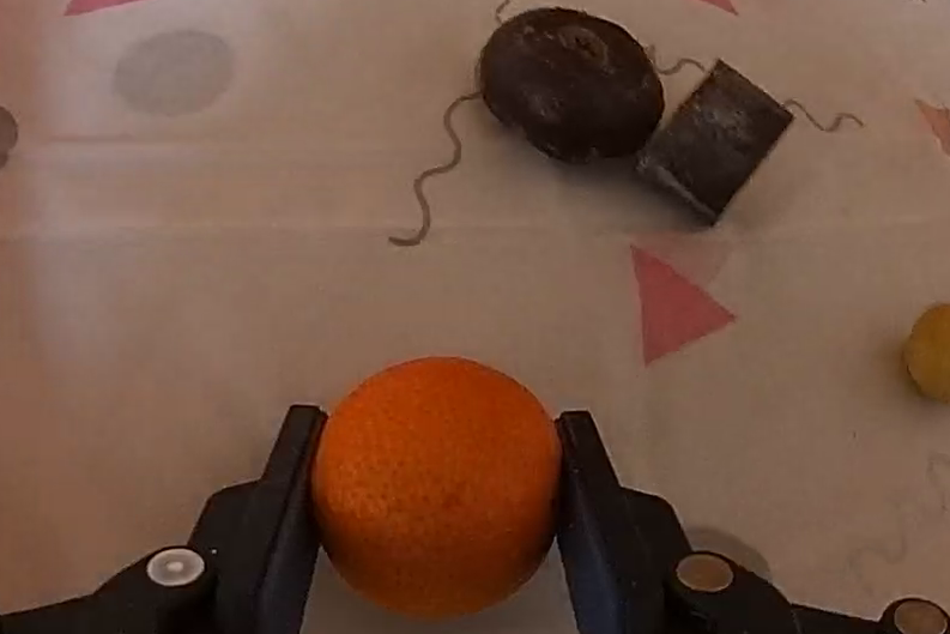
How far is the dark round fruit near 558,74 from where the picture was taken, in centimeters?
15.6cm.
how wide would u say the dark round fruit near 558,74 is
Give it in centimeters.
4.2cm.
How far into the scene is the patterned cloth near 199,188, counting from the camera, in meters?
0.149m.
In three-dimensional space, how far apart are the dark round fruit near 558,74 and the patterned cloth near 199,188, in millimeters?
81mm.
